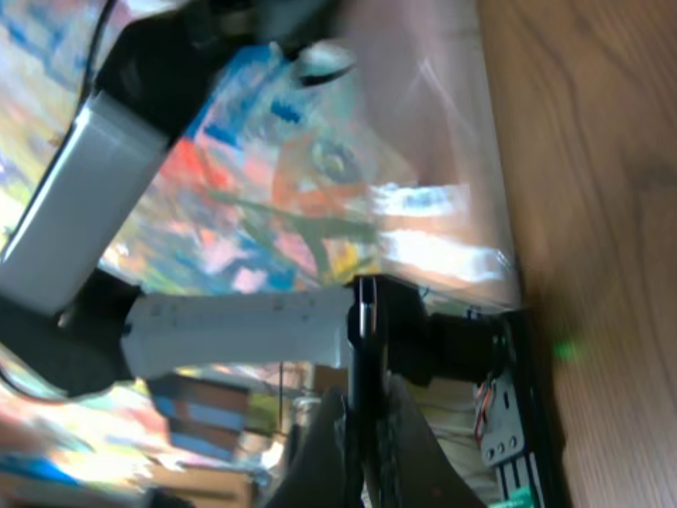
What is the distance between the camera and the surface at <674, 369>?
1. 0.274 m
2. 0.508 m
1.
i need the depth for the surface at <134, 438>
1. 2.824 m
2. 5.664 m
1.
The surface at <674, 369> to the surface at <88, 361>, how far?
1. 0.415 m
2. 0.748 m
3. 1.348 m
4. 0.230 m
1.
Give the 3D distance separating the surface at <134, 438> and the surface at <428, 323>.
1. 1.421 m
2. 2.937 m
2.
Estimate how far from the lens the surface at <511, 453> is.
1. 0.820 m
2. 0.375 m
2.
